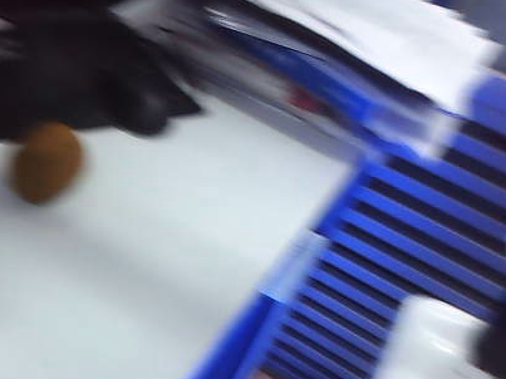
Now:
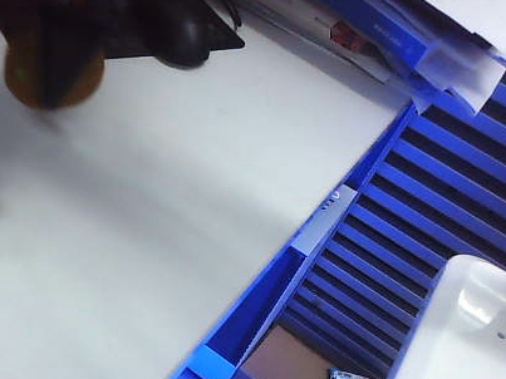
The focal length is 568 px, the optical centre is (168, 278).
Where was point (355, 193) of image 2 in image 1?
[327, 241]
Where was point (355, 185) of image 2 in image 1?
[326, 233]
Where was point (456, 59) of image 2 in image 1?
[402, 113]
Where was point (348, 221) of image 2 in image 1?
[323, 267]
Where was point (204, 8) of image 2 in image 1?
[164, 80]
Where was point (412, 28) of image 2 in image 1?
[359, 89]
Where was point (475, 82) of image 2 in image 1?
[423, 134]
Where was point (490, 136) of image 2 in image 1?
[446, 179]
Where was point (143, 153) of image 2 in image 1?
[110, 221]
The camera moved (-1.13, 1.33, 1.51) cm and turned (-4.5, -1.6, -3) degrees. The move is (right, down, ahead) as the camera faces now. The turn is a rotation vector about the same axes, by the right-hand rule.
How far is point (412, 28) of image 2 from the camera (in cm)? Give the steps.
Same point in image 1: (359, 89)
Lens distortion: small
With the camera's turn undone = (359, 89) rotated by (4.5, 1.6, 3) degrees = (394, 47)
Shift in y = 47 - 28 = 19 px
Pixels from centre = 47 - 278 = -231 px
Depth = (focal length * move down - pixels from centre * move ahead) / shift = (568 * 1.33 - (-231) * 1.51) / 19 = (755.44 - (-348.81)) / 19 = 1104.25 / 19 = 58.1 cm
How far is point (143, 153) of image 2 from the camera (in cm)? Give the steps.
Same point in image 1: (110, 221)
Lens distortion: small
With the camera's turn undone = (110, 221) rotated by (4.5, 1.6, 3) degrees = (130, 173)
Shift in y = 173 - 153 = 20 px
Pixels from centre = 173 - 278 = -105 px
Depth = (focal length * move down - pixels from centre * move ahead) / shift = (568 * 1.33 - (-105) * 1.51) / 20 = (755.44 - (-158.55)) / 20 = 913.99 / 20 = 45.7 cm
